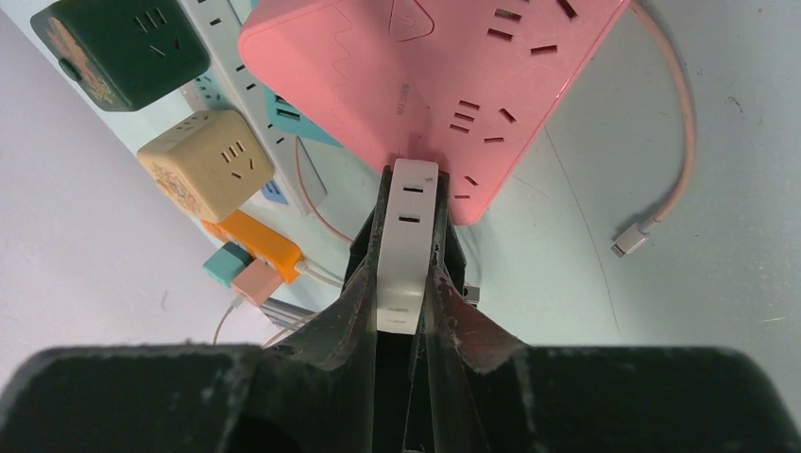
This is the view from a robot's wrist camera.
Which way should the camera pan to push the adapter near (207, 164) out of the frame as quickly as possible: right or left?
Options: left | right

right

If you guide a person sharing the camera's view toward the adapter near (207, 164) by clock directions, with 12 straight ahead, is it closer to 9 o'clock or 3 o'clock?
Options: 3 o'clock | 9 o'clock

9 o'clock

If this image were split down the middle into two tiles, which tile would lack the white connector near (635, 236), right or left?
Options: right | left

left

